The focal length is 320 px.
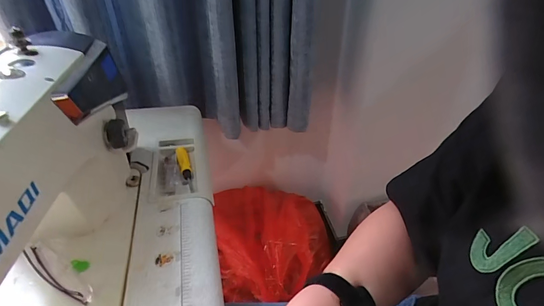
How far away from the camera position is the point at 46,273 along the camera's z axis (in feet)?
1.313

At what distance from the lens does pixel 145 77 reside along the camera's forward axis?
0.845 meters

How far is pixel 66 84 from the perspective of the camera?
37.6 cm

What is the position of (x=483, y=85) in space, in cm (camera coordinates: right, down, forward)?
(64.3, -20.6, 98.7)

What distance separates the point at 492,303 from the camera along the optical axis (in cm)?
23.0

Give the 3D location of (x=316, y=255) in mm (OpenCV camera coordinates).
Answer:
(159, 367, 1157)

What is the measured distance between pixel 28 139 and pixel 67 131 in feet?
0.251

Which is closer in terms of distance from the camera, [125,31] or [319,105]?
[125,31]

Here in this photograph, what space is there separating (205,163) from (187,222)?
0.644ft

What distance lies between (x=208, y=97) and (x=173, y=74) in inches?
5.34

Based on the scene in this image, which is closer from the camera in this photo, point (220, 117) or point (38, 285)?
point (38, 285)

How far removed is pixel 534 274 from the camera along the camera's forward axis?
0.214 m

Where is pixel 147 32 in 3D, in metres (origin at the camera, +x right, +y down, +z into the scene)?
(-0.308, -0.298, 0.802)

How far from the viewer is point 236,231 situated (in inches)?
42.59

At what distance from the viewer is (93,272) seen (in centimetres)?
41.1

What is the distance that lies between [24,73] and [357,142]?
3.558 ft

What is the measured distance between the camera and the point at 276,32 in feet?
2.726

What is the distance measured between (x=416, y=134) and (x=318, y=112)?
329 mm

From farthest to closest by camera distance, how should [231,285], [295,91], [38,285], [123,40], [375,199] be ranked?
[375,199] > [231,285] > [295,91] > [123,40] > [38,285]

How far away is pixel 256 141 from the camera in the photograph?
1.132 meters

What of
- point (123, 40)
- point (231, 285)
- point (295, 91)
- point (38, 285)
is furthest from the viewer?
point (231, 285)

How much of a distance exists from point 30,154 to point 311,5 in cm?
67.3

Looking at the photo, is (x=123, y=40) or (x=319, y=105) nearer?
(x=123, y=40)
